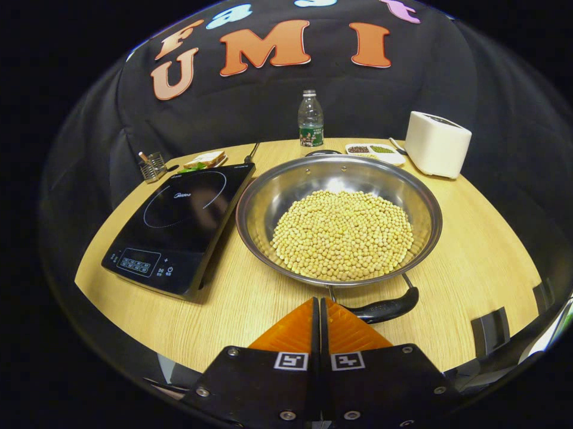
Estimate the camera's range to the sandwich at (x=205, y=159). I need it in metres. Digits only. 0.497
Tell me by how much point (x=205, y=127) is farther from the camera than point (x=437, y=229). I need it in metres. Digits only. 0.551
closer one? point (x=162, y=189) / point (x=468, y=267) point (x=468, y=267)
